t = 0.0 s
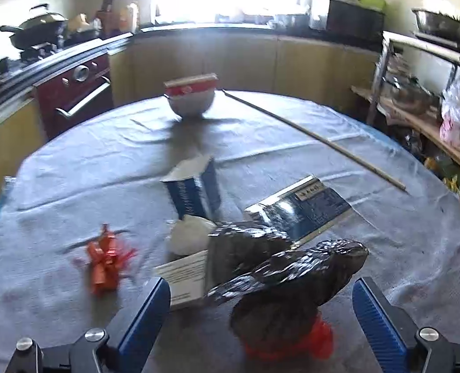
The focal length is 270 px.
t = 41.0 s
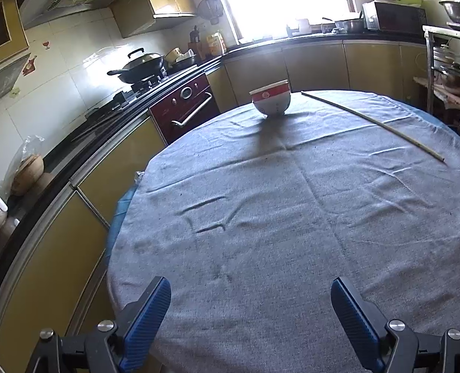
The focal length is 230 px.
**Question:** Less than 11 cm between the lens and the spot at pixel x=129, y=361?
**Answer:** yes

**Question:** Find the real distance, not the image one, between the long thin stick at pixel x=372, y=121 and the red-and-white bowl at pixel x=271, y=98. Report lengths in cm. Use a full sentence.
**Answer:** The Euclidean distance from the long thin stick at pixel x=372, y=121 to the red-and-white bowl at pixel x=271, y=98 measures 26.9 cm.

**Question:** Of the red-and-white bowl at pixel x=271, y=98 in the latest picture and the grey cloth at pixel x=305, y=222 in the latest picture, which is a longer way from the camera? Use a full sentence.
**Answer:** Of the red-and-white bowl at pixel x=271, y=98 in the latest picture and the grey cloth at pixel x=305, y=222 in the latest picture, the one with the larger depth is the red-and-white bowl.

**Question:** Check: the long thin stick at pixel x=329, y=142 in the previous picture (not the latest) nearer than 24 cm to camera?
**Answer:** no

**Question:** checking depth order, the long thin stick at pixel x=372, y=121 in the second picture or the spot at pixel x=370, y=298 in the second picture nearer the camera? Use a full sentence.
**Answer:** Of the long thin stick at pixel x=372, y=121 in the second picture and the spot at pixel x=370, y=298 in the second picture, nearest the camera position is the spot at pixel x=370, y=298 in the second picture.

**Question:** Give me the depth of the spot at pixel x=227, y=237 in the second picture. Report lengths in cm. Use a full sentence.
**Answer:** The spot at pixel x=227, y=237 in the second picture sits 33.6 cm from the camera.

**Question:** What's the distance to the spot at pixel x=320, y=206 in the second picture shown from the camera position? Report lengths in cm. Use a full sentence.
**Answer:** The camera sees the spot at pixel x=320, y=206 in the second picture shown at a depth of 32.1 cm.

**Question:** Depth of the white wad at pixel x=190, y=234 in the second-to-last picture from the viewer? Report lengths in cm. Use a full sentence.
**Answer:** Relative to the camera, the white wad at pixel x=190, y=234 in the second-to-last picture sits at a depth of 27.1 cm.

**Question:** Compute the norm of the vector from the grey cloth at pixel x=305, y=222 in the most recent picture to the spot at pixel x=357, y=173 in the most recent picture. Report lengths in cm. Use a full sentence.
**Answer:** The direct distance between the grey cloth at pixel x=305, y=222 in the most recent picture and the spot at pixel x=357, y=173 in the most recent picture works out to 14.1 cm.

